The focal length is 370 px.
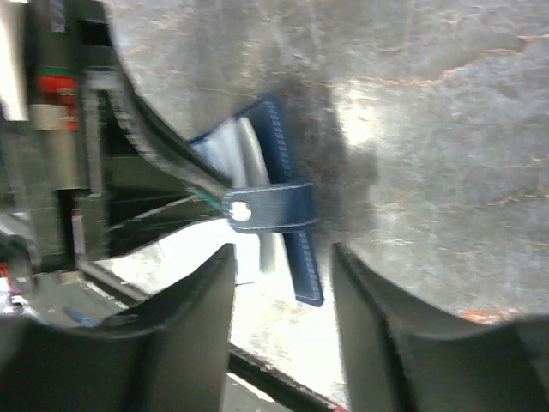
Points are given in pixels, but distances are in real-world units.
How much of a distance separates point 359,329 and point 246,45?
0.165 m

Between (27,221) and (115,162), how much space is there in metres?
0.039

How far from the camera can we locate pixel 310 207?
163 millimetres

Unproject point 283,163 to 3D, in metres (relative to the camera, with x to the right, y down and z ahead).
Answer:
(0.004, -0.020, 0.174)

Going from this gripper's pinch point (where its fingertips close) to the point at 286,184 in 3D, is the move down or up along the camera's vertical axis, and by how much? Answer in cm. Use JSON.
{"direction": "up", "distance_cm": 2.7}

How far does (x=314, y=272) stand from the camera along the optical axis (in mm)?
185

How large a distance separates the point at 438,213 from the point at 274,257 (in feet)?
0.268

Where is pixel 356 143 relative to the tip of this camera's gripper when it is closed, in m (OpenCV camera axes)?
(0.037, -0.049, 0.034)

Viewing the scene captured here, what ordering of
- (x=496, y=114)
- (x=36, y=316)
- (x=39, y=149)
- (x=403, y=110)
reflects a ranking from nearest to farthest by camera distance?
(x=39, y=149) → (x=496, y=114) → (x=403, y=110) → (x=36, y=316)

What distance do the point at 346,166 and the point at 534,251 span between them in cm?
9.2

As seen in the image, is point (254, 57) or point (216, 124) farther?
point (216, 124)

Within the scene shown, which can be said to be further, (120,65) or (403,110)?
(403,110)

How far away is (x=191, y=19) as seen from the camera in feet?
0.710

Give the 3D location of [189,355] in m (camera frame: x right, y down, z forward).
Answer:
(-0.018, 0.032, 0.079)

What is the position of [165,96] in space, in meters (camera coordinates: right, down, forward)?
(-0.073, -0.073, 0.249)

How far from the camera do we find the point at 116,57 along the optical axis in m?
0.126

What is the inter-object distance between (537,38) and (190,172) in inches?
5.86

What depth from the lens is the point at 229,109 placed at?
0.222m

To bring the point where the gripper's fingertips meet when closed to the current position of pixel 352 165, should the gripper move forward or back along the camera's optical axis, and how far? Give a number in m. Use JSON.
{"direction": "forward", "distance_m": 0.039}

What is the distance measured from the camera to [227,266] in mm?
123

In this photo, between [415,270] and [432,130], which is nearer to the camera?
[432,130]

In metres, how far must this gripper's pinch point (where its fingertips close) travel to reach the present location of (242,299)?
0.136

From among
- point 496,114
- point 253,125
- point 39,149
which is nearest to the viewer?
point 39,149

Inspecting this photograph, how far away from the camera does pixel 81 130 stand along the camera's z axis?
0.415ft

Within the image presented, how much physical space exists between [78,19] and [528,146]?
17.7 cm

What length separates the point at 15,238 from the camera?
490mm

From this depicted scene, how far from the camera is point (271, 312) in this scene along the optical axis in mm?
259
